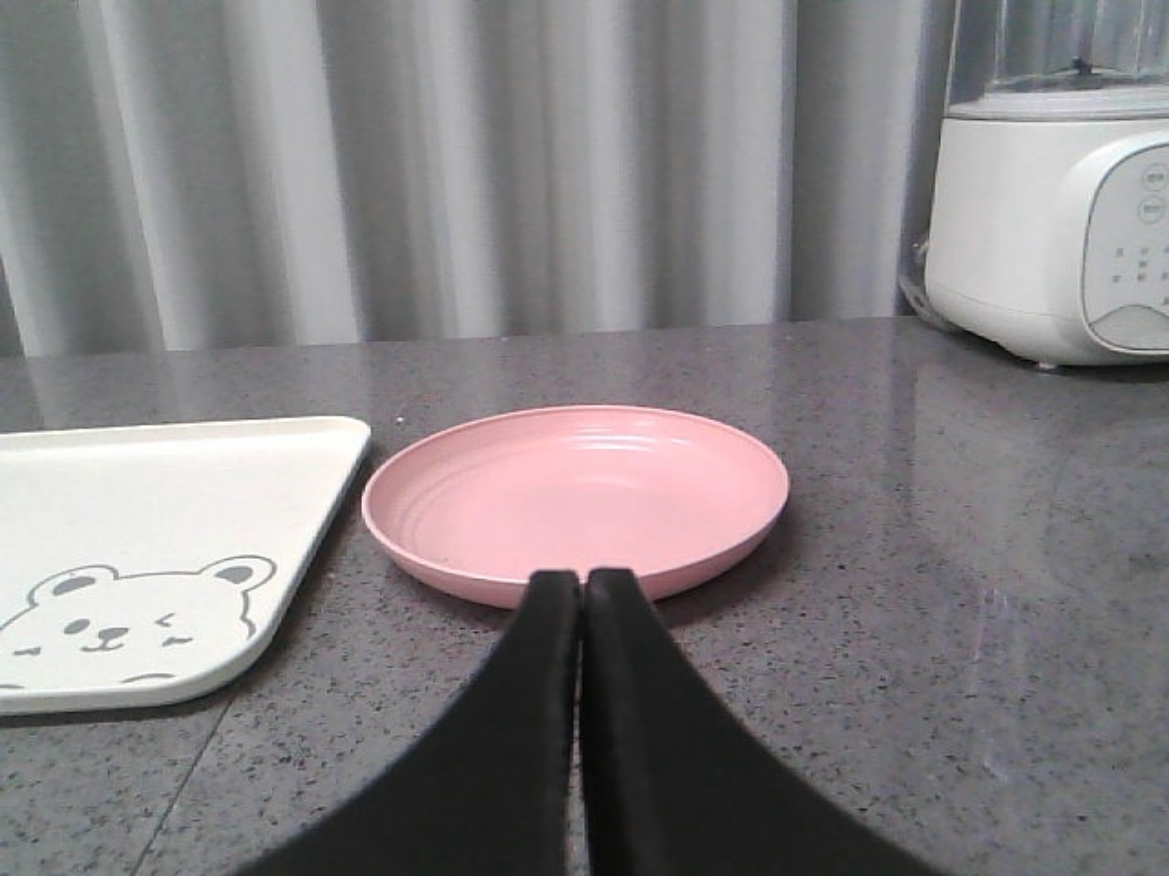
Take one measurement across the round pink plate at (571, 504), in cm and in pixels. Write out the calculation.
Physical size ≈ 18.5 cm
Edge pixels: (364, 517), (787, 491)
Size in pixels = √((787 - 364)² + (517 - 491)²) = 424 px
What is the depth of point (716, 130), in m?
0.756
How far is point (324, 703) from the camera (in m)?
0.318
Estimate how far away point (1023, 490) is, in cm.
45.1
